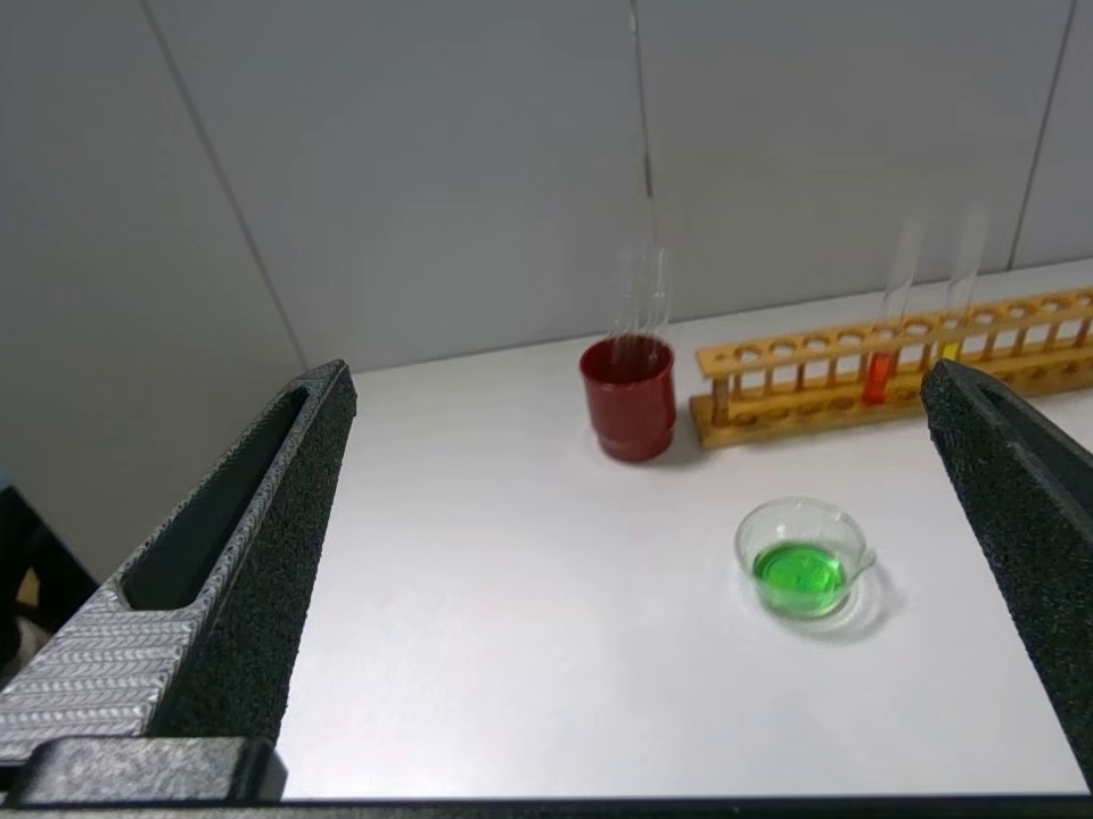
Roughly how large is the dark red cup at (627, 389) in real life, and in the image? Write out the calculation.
Real size: about 11.0 cm
Endpoints: (624, 336), (632, 460)
Size in the image = sqrt((632 - 624)^2 + (460 - 336)^2) = 124 px
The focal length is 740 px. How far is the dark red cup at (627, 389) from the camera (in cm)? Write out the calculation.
Distance from the camera = focal length * real size / size in the image = 740 * 11.0 / 124 = 65.6 cm
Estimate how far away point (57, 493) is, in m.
0.925
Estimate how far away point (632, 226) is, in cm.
75.9
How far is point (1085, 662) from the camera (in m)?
0.083
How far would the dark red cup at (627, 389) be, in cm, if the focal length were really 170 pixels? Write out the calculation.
Distance from the camera = focal length * real size / size in the image = 170 * 11.0 / 124 = 15.1 cm
